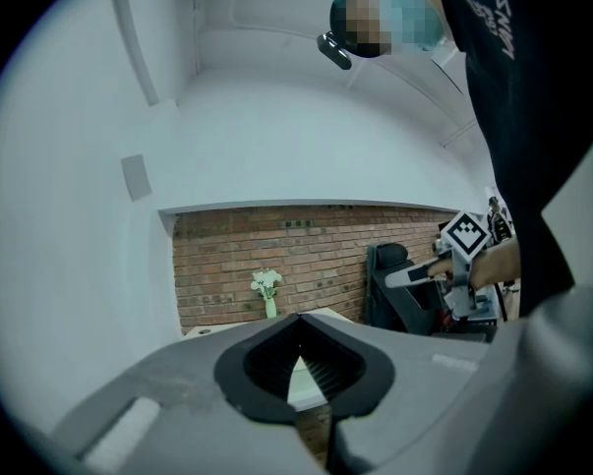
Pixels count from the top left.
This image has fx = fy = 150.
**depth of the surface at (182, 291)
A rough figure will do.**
70 cm

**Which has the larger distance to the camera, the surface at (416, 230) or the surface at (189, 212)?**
the surface at (416, 230)

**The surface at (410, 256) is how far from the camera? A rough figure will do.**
115 cm

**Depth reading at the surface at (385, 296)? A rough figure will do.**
70 cm

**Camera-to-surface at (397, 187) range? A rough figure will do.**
107 cm

